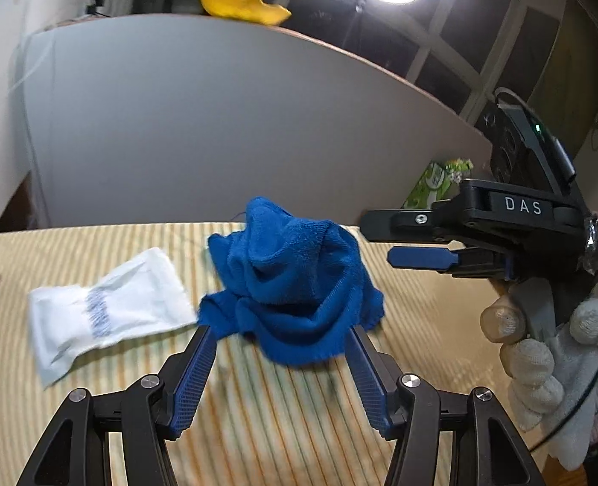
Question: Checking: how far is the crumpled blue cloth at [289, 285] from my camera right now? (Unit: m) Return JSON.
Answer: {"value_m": 0.159}

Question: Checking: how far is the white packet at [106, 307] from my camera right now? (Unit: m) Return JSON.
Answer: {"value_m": 0.137}

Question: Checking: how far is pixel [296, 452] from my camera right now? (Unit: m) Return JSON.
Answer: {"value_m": 0.126}

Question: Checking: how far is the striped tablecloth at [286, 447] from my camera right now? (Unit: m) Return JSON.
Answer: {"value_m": 0.127}

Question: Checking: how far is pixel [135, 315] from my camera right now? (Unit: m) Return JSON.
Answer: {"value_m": 0.145}

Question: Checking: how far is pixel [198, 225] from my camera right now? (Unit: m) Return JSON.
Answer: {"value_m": 0.230}

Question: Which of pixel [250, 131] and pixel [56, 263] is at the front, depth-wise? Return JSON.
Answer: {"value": "pixel [56, 263]"}

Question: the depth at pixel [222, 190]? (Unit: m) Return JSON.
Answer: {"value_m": 0.622}

